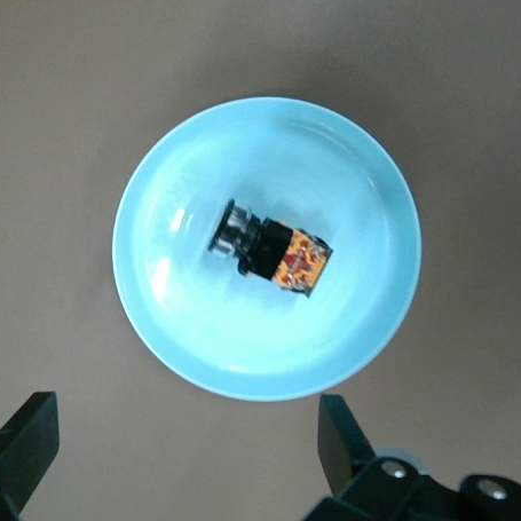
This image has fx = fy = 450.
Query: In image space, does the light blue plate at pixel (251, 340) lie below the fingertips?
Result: No.
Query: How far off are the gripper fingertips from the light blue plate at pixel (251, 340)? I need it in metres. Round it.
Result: 0.13 metres.
